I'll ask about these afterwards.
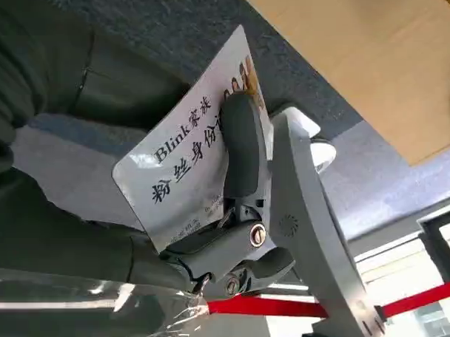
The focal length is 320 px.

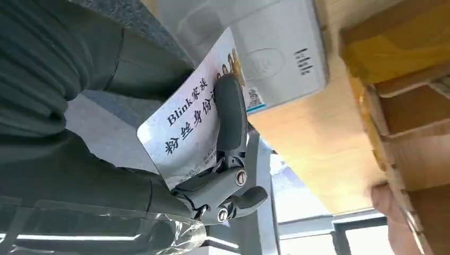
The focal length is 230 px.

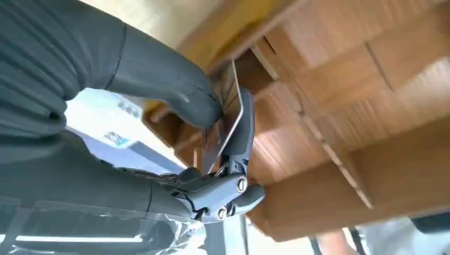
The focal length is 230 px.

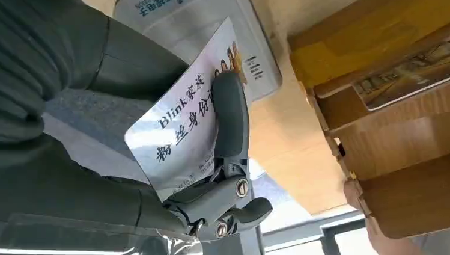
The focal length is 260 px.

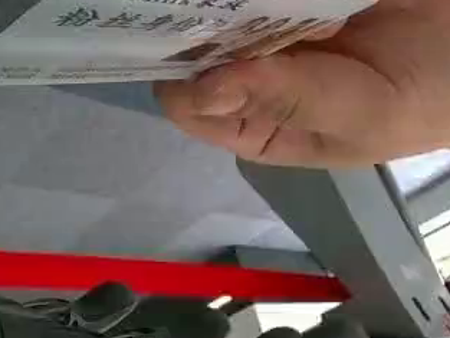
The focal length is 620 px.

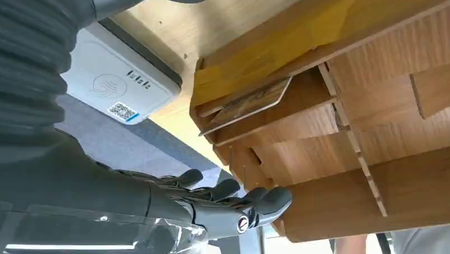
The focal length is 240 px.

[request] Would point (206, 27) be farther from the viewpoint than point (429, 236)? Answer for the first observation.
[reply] nope
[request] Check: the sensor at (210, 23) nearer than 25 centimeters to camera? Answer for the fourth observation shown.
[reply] yep
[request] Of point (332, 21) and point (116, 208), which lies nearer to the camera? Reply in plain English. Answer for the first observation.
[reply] Between point (332, 21) and point (116, 208), the one more in the foreground is point (332, 21).
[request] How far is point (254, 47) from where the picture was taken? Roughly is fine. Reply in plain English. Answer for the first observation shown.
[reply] The estimated depth of point (254, 47) from the camera is 113 centimeters.
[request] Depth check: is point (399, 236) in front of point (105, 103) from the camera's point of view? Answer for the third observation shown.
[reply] nope
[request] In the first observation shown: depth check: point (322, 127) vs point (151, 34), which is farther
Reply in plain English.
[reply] Comparing how far point (322, 127) and point (151, 34) are from the camera, the farther is point (322, 127).
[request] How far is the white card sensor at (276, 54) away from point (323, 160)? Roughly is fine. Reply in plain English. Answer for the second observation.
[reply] The segment joining the white card sensor at (276, 54) and point (323, 160) has a length of 23 centimeters.
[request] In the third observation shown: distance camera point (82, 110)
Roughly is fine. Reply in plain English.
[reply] The camera is separated from point (82, 110) by 21 centimeters.
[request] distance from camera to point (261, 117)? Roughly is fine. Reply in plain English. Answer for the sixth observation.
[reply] The camera sees point (261, 117) at a depth of 18 centimeters.
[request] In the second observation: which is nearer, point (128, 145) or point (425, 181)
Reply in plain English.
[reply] Of point (128, 145) and point (425, 181), nearest the camera position is point (425, 181).
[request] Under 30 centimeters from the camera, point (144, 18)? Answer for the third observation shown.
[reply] yep
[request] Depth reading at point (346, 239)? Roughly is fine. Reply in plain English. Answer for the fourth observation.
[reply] In camera coordinates, point (346, 239) has a depth of 312 centimeters.
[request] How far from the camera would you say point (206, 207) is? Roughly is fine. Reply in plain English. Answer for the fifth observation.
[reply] Looking through the camera, point (206, 207) is about 264 centimeters away.
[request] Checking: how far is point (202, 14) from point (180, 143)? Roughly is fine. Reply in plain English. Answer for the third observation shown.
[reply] The Euclidean distance from point (202, 14) to point (180, 143) measures 11 centimeters.
